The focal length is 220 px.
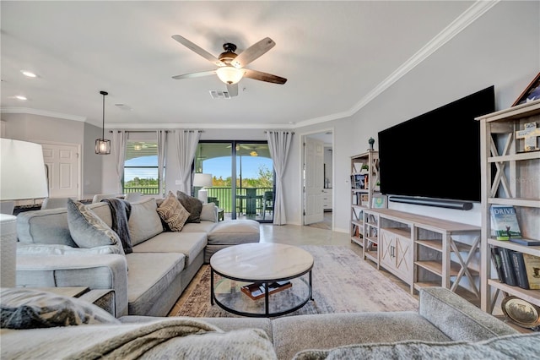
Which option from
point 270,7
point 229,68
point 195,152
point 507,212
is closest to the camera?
point 507,212

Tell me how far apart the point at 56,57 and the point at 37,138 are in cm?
313

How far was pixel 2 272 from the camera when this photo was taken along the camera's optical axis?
102 cm

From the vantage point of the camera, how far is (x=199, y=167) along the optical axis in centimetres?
583

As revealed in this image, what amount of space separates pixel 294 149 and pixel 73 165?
5.31 m

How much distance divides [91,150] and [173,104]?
2913mm

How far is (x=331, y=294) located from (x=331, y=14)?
8.61 ft

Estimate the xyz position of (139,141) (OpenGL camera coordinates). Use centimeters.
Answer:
(-349, 103, -579)

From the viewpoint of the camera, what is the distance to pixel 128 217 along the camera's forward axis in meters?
2.39

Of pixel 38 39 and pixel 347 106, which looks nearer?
pixel 38 39

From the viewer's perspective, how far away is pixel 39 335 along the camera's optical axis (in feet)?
1.34

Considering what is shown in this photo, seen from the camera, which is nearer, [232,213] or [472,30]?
[472,30]

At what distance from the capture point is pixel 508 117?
5.05ft

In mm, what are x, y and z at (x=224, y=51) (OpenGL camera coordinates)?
(-541, 1515, -2545)

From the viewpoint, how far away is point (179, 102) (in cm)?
418

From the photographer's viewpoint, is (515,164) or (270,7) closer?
(515,164)

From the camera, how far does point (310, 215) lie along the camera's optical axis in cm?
573

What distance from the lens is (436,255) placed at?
2.25 m

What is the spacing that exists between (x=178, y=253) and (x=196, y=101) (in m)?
3.07

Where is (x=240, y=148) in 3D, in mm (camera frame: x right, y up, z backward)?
(-786, 855, -5840)

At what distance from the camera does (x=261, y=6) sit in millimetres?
1872

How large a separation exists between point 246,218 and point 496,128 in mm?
5223

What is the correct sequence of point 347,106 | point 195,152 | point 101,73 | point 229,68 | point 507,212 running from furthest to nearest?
point 195,152, point 347,106, point 101,73, point 229,68, point 507,212
